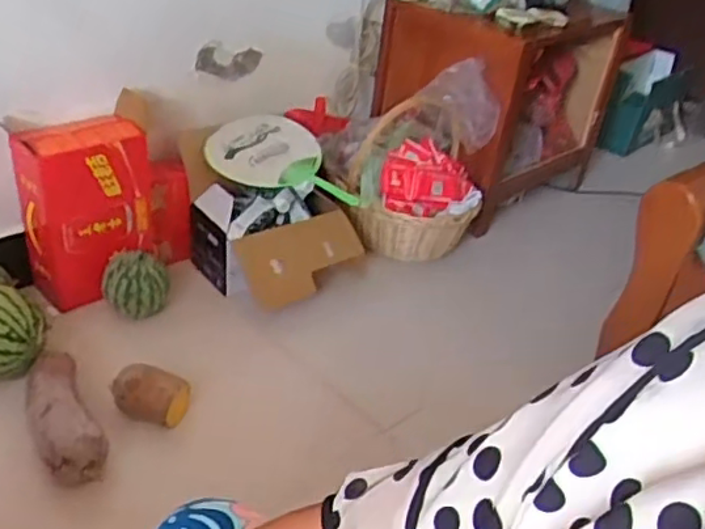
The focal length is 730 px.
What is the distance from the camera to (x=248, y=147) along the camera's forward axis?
1.62 metres

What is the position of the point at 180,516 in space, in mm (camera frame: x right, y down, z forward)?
(-133, 194, 562)

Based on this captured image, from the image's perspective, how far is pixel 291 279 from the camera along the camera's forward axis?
1.54 meters

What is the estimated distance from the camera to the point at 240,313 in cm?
150.2

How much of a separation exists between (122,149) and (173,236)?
0.694ft

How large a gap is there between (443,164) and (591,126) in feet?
2.53

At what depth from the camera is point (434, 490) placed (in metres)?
0.38

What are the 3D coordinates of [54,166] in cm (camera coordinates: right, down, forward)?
(-53.5, -17.5, 130.9)

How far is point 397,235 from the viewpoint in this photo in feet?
5.48

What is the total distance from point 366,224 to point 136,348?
1.913 ft

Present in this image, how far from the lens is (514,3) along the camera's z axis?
186.0 centimetres

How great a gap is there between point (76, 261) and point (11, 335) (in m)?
0.26

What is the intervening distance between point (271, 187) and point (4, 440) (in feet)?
2.33

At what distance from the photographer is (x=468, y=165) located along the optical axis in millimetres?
1755

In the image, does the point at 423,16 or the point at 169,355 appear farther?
the point at 423,16

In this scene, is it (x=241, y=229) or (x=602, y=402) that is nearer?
(x=602, y=402)

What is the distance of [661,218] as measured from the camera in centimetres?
114.1

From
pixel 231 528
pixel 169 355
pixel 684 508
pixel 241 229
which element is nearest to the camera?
pixel 684 508

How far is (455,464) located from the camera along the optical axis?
37.8cm

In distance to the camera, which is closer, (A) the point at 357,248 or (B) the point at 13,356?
(B) the point at 13,356

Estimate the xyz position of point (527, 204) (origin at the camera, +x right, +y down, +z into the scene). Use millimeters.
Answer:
(503, -171, 2097)

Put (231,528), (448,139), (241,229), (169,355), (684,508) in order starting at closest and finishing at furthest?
(684,508) → (231,528) → (169,355) → (241,229) → (448,139)

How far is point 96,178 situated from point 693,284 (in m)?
1.07
